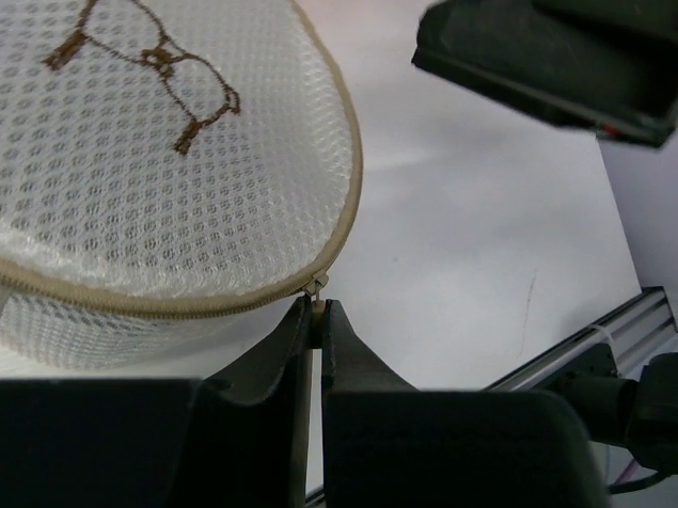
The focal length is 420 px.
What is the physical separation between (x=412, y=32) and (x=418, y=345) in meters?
0.30

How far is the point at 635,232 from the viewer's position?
0.59 metres

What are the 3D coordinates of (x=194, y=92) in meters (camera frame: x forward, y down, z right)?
(0.142, -0.055, -0.049)

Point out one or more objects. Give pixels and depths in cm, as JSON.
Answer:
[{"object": "laundry bag", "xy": [157, 158], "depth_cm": 12.8}]

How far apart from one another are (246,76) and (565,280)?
0.45 meters

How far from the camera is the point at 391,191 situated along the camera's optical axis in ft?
1.20

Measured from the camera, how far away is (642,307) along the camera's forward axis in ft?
1.83

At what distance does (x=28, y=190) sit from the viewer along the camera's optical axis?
106mm

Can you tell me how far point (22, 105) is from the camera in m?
0.11

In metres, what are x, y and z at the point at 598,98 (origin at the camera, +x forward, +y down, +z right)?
(0.127, -0.048, 0.079)

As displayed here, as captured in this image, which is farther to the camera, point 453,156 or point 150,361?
point 453,156

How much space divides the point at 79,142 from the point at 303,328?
8.1cm

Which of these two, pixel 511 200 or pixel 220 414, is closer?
pixel 220 414

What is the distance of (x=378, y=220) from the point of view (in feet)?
1.16

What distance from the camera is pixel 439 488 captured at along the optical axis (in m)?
0.03

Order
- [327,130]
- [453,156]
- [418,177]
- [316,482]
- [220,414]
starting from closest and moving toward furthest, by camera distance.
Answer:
[220,414]
[316,482]
[327,130]
[418,177]
[453,156]

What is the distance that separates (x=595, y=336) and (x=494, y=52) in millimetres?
463

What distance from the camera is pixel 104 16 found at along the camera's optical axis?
0.13m
